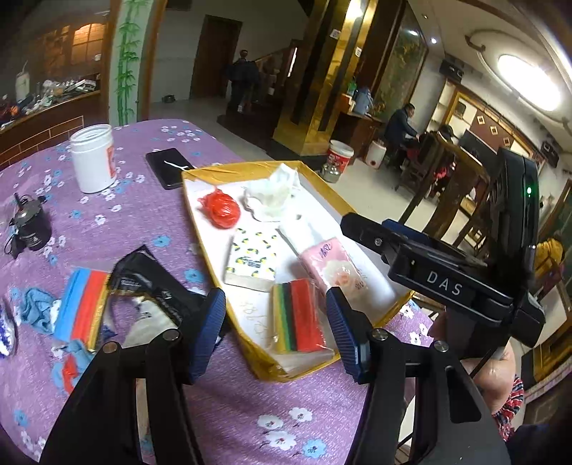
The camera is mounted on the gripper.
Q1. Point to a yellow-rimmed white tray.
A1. (200,175)

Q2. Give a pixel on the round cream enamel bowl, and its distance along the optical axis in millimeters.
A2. I don't see any round cream enamel bowl in this image.

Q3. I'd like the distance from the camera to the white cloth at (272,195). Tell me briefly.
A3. The white cloth at (272,195) appears at a camera distance of 328mm.

